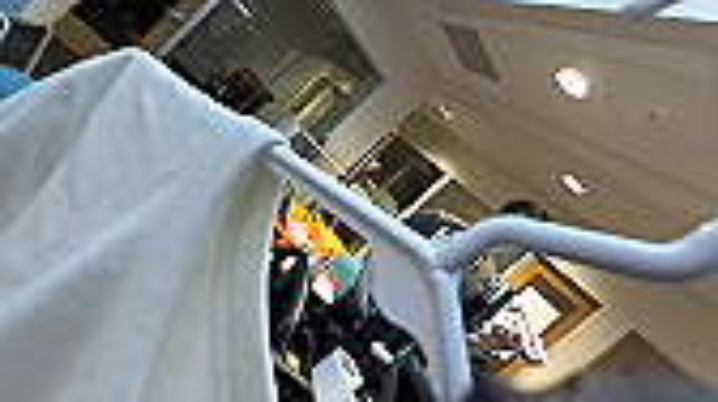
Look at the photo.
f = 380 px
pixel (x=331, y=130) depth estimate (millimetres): 3983
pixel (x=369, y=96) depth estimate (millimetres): 3961
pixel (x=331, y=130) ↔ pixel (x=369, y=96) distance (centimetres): 53.1
